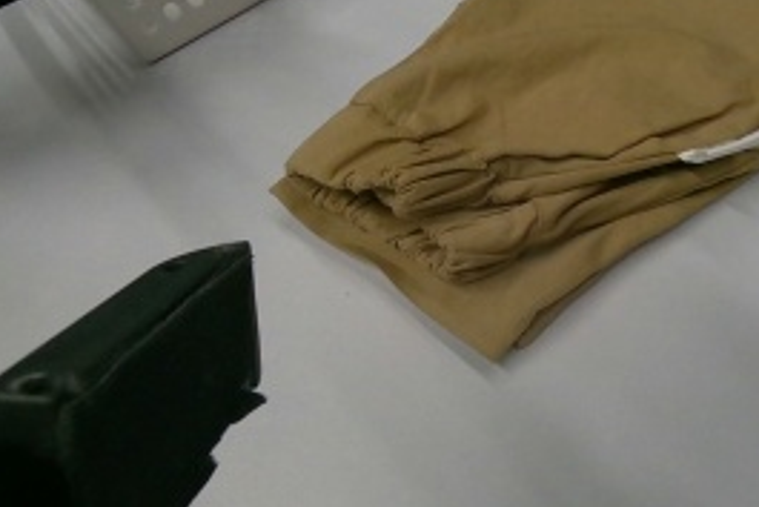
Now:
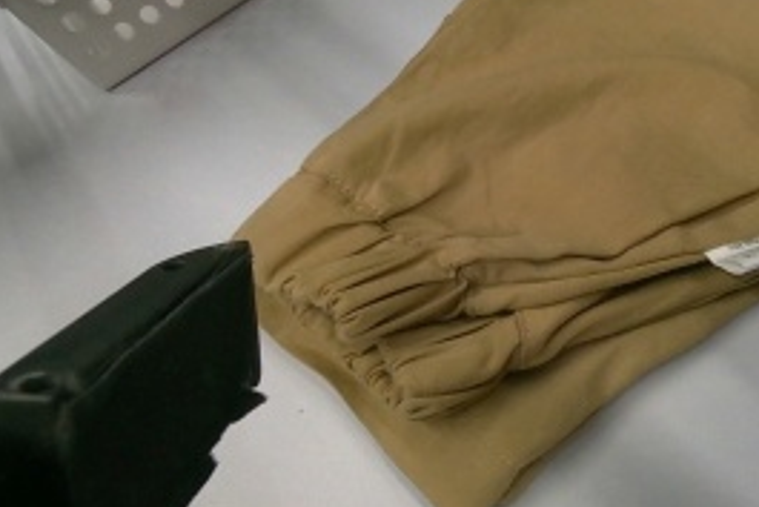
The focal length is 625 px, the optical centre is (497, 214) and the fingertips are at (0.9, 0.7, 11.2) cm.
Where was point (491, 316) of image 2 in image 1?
[511, 204]
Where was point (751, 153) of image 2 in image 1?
[711, 91]
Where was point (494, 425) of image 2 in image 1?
[514, 284]
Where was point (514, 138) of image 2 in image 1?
[524, 84]
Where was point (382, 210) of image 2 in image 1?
[420, 132]
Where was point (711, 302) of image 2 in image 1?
[682, 197]
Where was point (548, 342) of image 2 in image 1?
[557, 221]
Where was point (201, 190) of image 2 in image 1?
[247, 136]
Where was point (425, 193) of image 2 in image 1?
[453, 122]
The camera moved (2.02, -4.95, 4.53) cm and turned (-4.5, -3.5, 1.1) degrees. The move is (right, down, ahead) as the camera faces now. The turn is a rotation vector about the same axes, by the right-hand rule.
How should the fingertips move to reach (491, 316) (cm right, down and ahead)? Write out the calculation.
Same point in image 1: (511, 204)
Lens distortion: small
Corrected for the turn = (511, 204) rotated by (4.5, 3.5, -1.1) degrees = (549, 154)
Parallax in y = 154 − 316 = -162 px
Pixels from centre = 154 − 214 = -60 px
Depth = (focal length × move down − pixels from centre × move ahead) / parallax = (625 × (-4.95) − (-60) × 4.53) / (-162) = (-3093.75 − (-271.8)) / (-162) = -2821.95 / (-162) = 17.4 cm
Right of the camera = (x − centre x) × depth / focal length = (491 − 497) × 17.4 / 625 = -0.2 cm
Down from the camera = (y − centre y) × depth / focal length = (316 − 214) × 17.4 / 625 = 2.8 cm
Offset = (right, down, depth) − fingertips = (-0.2, 2.8, 17.4) − (0.9, 0.7, 11.2) = (-1.1, 2.1, 6.2) cm
Between the fingers? no
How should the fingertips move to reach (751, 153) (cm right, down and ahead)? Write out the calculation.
Same point in image 1: (711, 91)
Lens distortion: small
Corrected for the turn = (711, 91) rotated by (4.5, 3.5, -1.1) degrees = (756, 31)
Parallax in y = 31 − 153 = -122 px
Pixels from centre = 31 − 214 = -183 px
Depth = (focal length × move down − pixels from centre × move ahead) / parallax = (625 × (-4.95) − (-183) × 4.53) / (-122) = (-3093.75 − (-828.99)) / (-122) = -2264.76 / (-122) = 18.6 cm
Right of the camera = (x − centre x) × depth / focal length = (751 − 497) × 18.6 / 625 = 7.6 cm
Down from the camera = (y − centre y) × depth / focal length = (153 − 214) × 18.6 / 625 = -1.8 cm
Offset = (right, down, depth) − fingertips = (7.6, -1.8, 18.6) − (0.9, 0.7, 11.2) = (6.7, -2.5, 7.4) cm
Between the fingers? no
